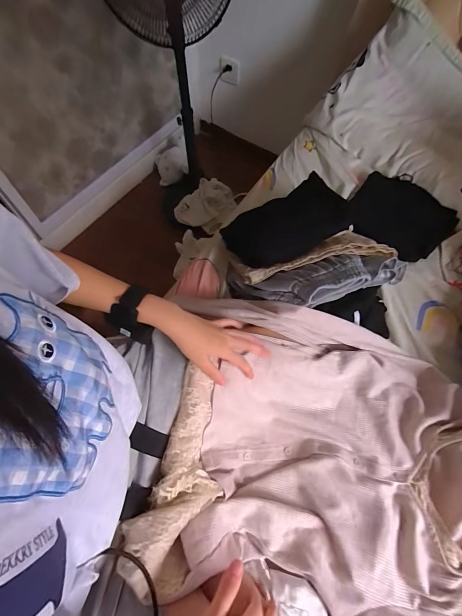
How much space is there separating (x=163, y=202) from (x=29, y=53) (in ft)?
2.016

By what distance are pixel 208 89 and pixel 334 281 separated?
3.845ft

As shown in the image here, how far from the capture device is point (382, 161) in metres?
0.794

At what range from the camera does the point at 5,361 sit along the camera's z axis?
181 millimetres

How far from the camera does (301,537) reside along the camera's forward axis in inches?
18.04

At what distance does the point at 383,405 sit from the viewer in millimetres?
535

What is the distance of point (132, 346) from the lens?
459mm

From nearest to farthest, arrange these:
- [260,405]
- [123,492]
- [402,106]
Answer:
[123,492] → [260,405] → [402,106]

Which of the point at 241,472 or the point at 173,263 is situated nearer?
the point at 241,472

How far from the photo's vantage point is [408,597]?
0.433 meters

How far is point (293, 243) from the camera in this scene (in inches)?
24.98

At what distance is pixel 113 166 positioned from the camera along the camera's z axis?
1.217 metres

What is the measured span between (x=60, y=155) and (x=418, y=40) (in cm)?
108.1

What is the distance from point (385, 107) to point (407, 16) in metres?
0.174

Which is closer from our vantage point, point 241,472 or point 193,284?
point 241,472

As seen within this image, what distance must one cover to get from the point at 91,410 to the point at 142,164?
1.320 m

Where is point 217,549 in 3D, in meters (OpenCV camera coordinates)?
(-0.018, 0.321, 0.409)

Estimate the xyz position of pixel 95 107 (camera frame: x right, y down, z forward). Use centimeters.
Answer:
(-47.5, -70.3, 108.1)

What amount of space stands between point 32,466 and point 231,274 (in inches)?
19.22

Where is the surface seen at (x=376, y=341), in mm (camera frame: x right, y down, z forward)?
(268, 63, 569)

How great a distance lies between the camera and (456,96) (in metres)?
0.763

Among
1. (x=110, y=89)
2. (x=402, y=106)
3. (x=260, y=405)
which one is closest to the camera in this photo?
(x=260, y=405)

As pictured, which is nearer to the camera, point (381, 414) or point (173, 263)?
point (381, 414)
